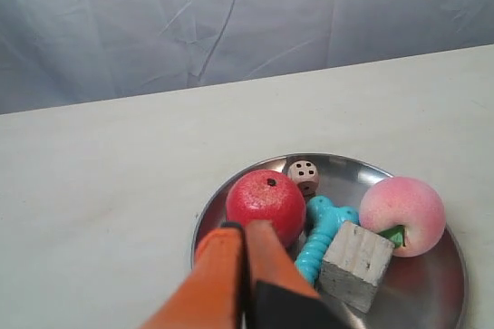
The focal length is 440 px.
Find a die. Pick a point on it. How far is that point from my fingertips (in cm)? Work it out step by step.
Where the fingertips would meet: at (247, 254), depth ≈ 12.0 cm
Die: at (302, 172), depth ≈ 51.1 cm
Ahead = object depth - fingertip depth = 51.1 - 12.0 = 39.1 cm
Right of the fingertips ≈ 6.8 cm
Down from the fingertips ≈ 1.1 cm
Straight-line distance = √(ahead² + right² + down²) = √(39.1² + 6.8² + 1.1²) = 39.7 cm
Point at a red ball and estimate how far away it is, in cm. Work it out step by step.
Position in the image: (264, 195)
Opposite edges: (233, 185), (304, 220)
Size in the image = √((304 - 233)² + (220 - 185)²) = 79 px
Actual size ≈ 7.9 cm
Distance = focal length · actual size / size in the image = 440 · 7.9 / 79 = 44.0 cm
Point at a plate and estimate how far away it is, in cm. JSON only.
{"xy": [412, 322], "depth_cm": 40.7}
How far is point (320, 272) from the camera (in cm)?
42.2
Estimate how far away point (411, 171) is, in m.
0.551
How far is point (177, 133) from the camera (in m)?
0.607
